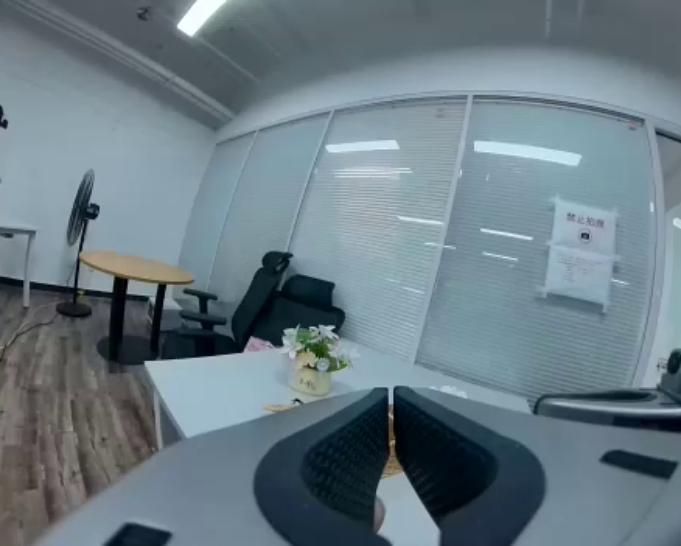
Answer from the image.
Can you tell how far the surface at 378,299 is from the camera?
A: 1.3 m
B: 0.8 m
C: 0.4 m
A
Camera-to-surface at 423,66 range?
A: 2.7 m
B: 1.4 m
B
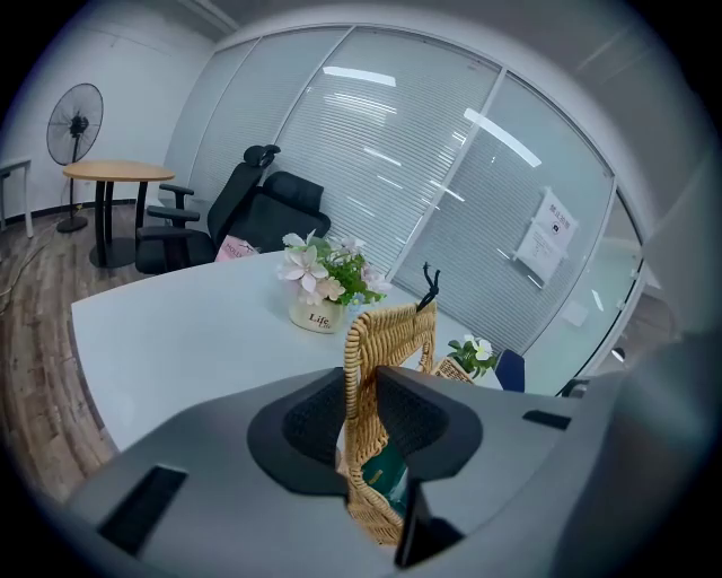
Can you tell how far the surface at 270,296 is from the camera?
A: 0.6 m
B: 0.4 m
B
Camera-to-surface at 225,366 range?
0.2 m
